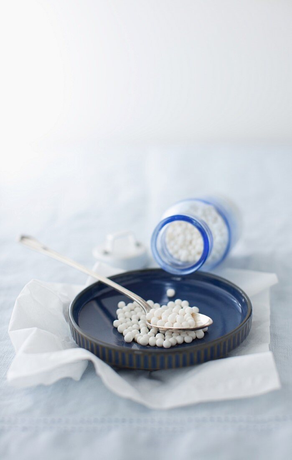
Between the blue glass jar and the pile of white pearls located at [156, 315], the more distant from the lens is the blue glass jar.
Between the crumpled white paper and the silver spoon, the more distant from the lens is the silver spoon.
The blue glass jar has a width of 0.06 m.
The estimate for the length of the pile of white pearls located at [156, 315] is 0.06 m.
